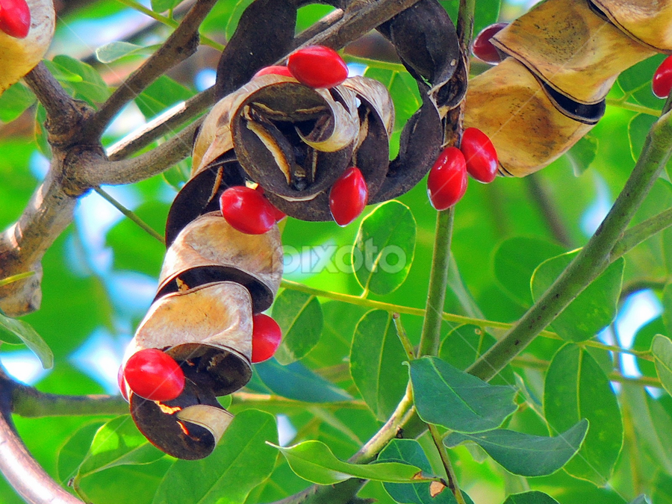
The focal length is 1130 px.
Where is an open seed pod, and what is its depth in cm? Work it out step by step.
Location: (362, 151)
Opposite edges: (310, 220), (389, 93)
Span in pixels = √((389 − 310)² + (220 − 93)²) = 150 px
Real span ≈ 2.0 cm
Distance = focal length × real span / span in pixels = 1130 × 2.0 / 150 = 15.1 cm
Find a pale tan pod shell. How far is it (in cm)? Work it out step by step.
Location: (520, 119)
Opposite edges: (478, 75), (557, 157)
Span in pixels = √((557 − 478)² + (157 − 75)²) = 114 px
Real span ≈ 1.7 cm
Distance = focal length × real span / span in pixels = 1130 × 1.7 / 114 = 16.9 cm
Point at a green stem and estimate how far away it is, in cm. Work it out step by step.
Location: (437, 285)
Opposite edges: (428, 354), (449, 209)
Span in pixels = √((449 − 428)² + (354 − 209)²) = 147 px
Real span ≈ 2.1 cm
Distance = focal length × real span / span in pixels = 1130 × 2.1 / 147 = 16.1 cm
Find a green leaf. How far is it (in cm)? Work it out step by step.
Location: (338, 470)
Opposite edges: (275, 447), (414, 477)
Span in pixels = √((414 − 275)² + (477 − 447)²) = 142 px
Real span ≈ 1.9 cm
Distance = focal length × real span / span in pixels = 1130 × 1.9 / 142 = 15.1 cm
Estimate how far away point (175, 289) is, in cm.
15.4
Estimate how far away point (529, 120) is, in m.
0.16
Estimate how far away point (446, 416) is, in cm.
14.4
